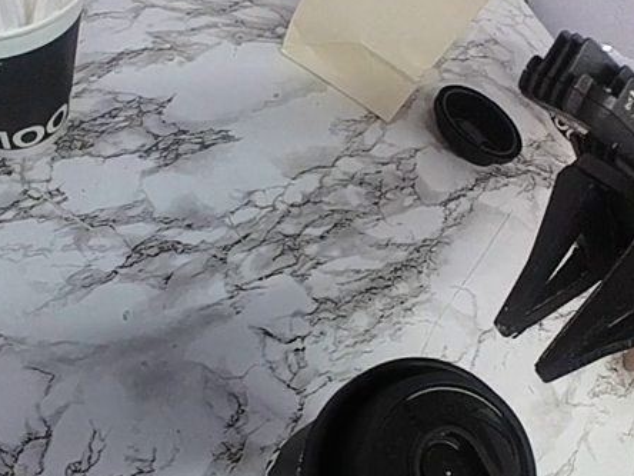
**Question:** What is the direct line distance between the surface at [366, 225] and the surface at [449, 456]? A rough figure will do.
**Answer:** 8 in

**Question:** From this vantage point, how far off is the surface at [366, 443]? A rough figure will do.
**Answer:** 5 in

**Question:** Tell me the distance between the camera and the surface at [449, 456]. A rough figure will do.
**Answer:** 5 in

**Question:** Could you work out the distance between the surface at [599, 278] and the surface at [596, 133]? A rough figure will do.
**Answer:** 5 in

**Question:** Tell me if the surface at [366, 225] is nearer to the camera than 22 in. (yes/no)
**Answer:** yes

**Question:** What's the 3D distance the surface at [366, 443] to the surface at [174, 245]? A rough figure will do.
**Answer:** 7 in

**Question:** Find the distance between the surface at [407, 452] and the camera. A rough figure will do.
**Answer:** 5 in

